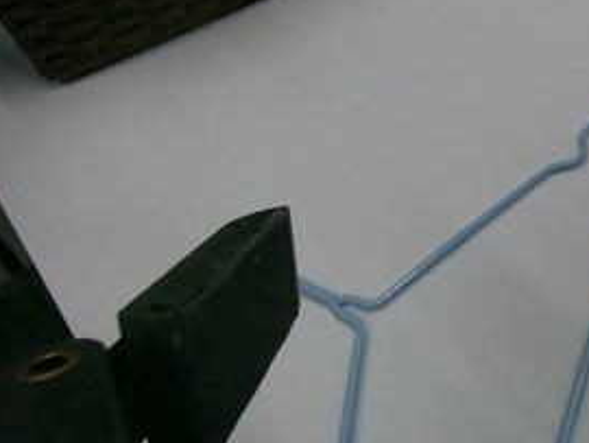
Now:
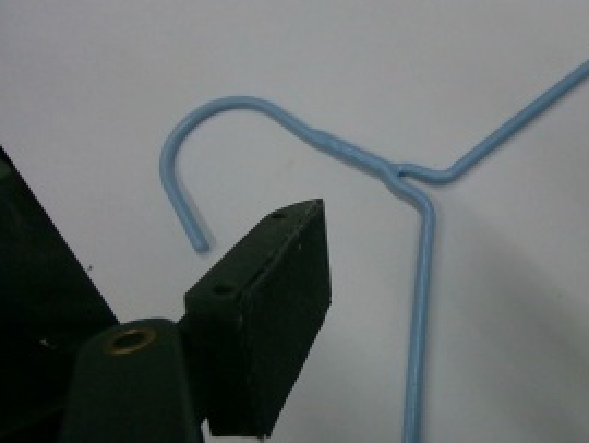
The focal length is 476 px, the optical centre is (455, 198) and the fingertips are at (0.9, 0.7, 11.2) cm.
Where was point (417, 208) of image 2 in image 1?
[352, 328]
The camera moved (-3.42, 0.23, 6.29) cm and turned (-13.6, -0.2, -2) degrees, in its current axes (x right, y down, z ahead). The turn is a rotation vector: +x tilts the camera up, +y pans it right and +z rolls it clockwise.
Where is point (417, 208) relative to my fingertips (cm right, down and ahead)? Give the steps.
Match in image 1: (352, 328)
Lens distortion: small
Without the rotation = (352, 328) rotated by (13.6, 0.2, 2) degrees = (355, 208)
Parallax in x = 355 - 417 = -62 px
Pixels from centre = 355 - 455 = -100 px
Depth = (focal length * move right - pixels from centre * move ahead) / parallax = (476 * (-3.42) - (-100) * 6.29) / (-62) = (-1627.92 - (-629)) / (-62) = -998.92 / (-62) = 16.1 cm
Right of the camera = (x - centre x) * depth / focal length = (417 - 455) * 16.1 / 476 = -1.3 cm
Down from the camera = (y - centre y) * depth / focal length = (208 - 198) * 16.1 / 476 = 0.3 cm
From the fingertips = (right, down, depth) - fingertips = (-1.3, 0.3, 16.1) - (0.9, 0.7, 11.2) = (-2.2, -0.4, 4.9) cm
Between the fingers? no
